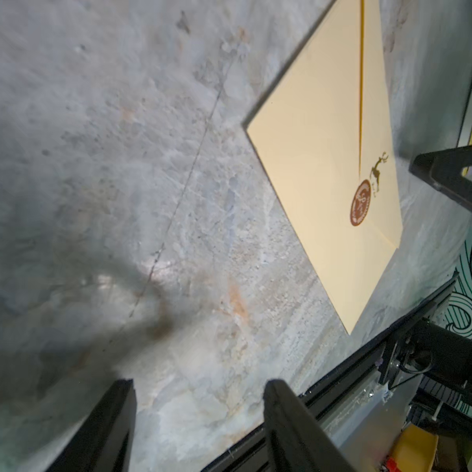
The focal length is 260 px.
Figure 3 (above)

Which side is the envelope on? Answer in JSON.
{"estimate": "right"}

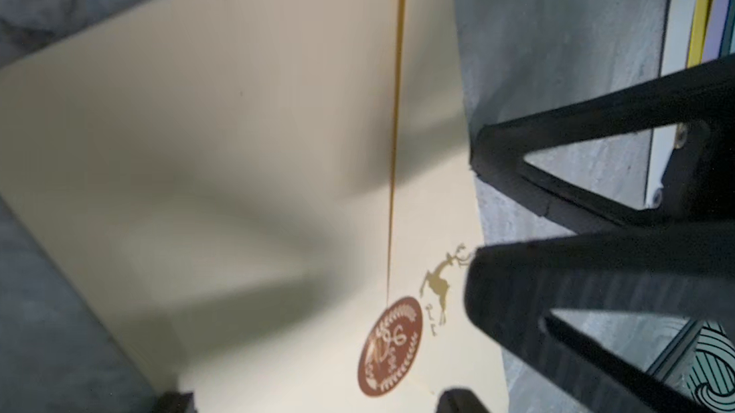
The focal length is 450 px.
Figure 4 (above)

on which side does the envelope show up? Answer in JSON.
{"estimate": "left"}

